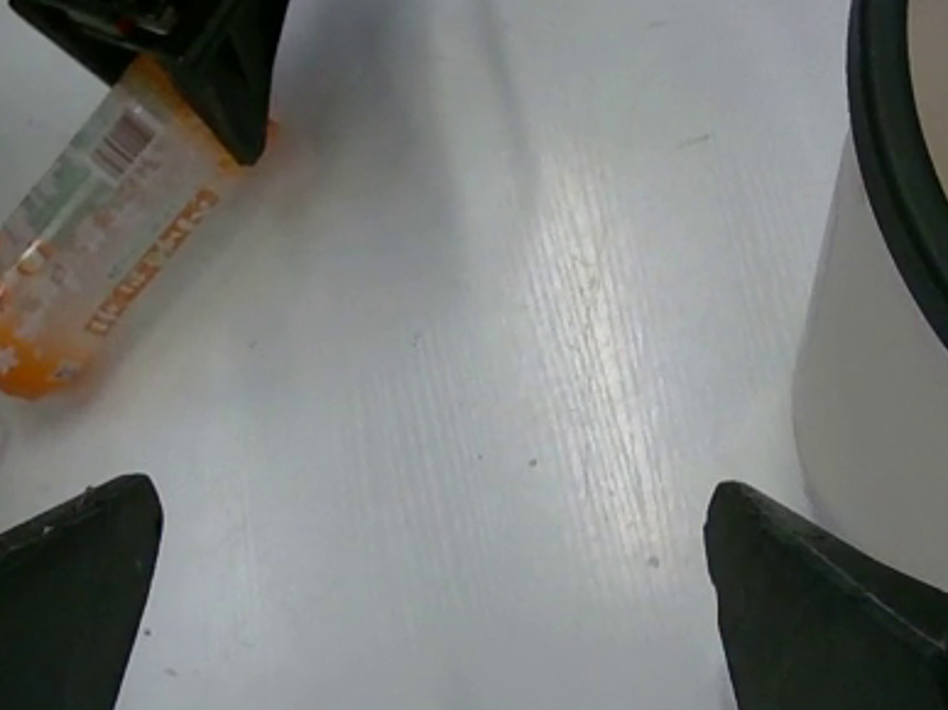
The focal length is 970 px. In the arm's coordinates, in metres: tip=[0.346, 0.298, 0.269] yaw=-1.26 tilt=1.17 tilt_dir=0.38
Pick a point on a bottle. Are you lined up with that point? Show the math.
Bottle: pixel (28, 314)
Going straight down, the gripper lands at: (557, 608)
Error right in the image ≈ -0.220 m
Error up in the image ≈ 0.121 m
Image right, in the arm's axes = (cos(yaw), sin(yaw)) = (cos(-1.26), sin(-1.26)) = (0.306, -0.952)
Image up, in the arm's axes = (-sin(yaw), cos(yaw)) = (0.952, 0.306)
Move = error right · image right + error up · image up = -0.220 · (0.306, -0.952) + 0.121 · (0.952, 0.306) = (0.048, 0.246) m
Target = tip + move = (0.346, 0.298) + (0.048, 0.246) = (0.394, 0.544) m
Length of the move = √(0.048² + 0.246²) = 0.251 m
Lined up (within 0.02 m)? 0.251 ≥ 0.02, so no
